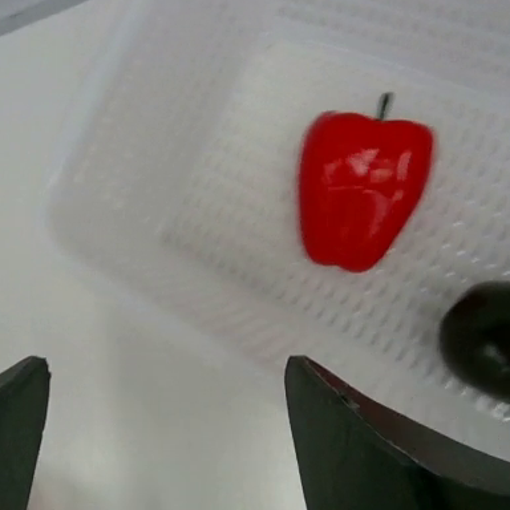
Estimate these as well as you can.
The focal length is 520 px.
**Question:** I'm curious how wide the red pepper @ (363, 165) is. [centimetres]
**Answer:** 7.0

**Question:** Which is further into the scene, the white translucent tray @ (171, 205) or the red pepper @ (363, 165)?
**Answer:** white translucent tray

